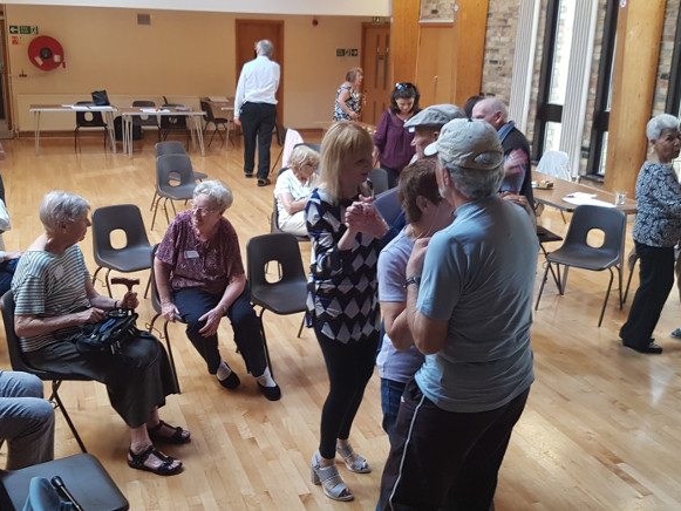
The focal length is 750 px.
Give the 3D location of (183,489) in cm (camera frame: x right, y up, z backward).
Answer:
(-75, -112, -354)

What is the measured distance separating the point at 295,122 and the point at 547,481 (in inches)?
535

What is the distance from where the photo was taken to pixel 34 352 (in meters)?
3.53

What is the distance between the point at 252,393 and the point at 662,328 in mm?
3276

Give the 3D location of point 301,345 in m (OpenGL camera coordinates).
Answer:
(-0.27, -0.63, -5.27)

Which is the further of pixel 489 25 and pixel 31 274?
pixel 489 25

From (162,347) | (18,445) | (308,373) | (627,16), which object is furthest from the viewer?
(627,16)

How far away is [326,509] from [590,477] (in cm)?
138

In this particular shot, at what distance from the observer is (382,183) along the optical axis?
22.4ft

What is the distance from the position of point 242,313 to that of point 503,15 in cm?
889

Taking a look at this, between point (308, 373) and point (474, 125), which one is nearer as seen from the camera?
point (474, 125)

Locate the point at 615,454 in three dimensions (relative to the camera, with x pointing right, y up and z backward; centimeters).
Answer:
(146, -106, -406)

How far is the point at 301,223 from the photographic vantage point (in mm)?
5840

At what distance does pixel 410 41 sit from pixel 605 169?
4.68m

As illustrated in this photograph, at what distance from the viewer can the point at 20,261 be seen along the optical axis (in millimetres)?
3502

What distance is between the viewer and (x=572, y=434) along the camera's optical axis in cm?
425

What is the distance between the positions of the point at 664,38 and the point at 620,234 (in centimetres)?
436

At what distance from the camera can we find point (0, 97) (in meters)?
14.5

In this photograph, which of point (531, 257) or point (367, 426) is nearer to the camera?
point (531, 257)

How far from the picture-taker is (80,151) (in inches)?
513

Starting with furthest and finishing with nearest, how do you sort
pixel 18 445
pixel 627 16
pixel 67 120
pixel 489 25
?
pixel 67 120
pixel 489 25
pixel 627 16
pixel 18 445

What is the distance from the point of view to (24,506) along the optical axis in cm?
243

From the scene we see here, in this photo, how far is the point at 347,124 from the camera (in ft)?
10.3
